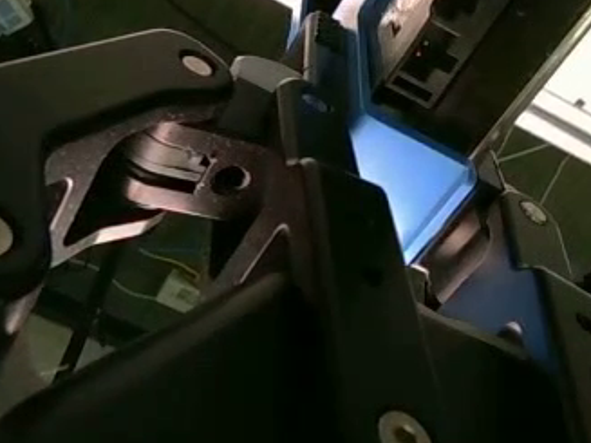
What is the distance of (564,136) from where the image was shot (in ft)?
1.80

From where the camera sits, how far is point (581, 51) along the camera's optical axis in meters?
0.51

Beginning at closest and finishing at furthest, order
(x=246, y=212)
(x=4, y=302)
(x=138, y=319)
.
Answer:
(x=4, y=302) < (x=246, y=212) < (x=138, y=319)

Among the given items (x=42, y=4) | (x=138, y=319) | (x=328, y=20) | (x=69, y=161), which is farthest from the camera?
(x=138, y=319)

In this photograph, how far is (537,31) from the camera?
0.404 ft

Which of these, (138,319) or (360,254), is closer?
(360,254)

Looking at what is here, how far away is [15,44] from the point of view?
1.43m

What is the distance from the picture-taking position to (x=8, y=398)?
70 mm

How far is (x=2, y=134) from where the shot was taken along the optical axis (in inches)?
3.18

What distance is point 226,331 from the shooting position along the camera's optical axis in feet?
0.26

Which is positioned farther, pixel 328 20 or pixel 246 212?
pixel 328 20

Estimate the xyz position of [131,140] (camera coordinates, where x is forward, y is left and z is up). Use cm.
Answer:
(10.4, 2.4, 1.2)

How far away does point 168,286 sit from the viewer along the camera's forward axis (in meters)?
1.81

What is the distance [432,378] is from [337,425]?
0.56 inches

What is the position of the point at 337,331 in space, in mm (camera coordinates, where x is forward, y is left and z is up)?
(76, -4, -11)

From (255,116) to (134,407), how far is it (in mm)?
62

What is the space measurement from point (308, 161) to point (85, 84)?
0.03 meters

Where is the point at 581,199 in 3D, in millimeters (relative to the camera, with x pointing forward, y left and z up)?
(1595, -648, 49)

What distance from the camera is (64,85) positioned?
9.2 centimetres

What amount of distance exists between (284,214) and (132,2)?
4.532 feet

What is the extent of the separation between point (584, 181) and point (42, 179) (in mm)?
1634
